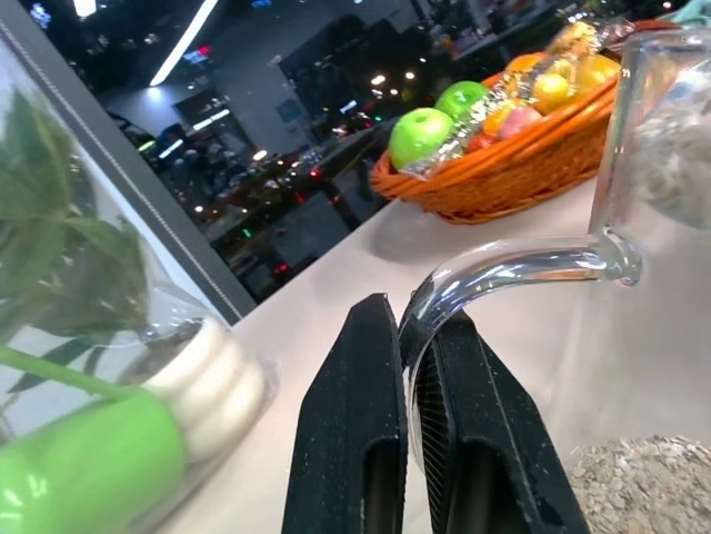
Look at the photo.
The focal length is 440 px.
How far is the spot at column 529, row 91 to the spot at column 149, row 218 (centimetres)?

about 60 centimetres

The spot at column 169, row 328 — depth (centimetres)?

about 28 centimetres

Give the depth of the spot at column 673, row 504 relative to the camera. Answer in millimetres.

about 116 millimetres

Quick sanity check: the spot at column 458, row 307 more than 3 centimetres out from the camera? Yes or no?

yes

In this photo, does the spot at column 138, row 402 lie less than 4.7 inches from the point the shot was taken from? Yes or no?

no

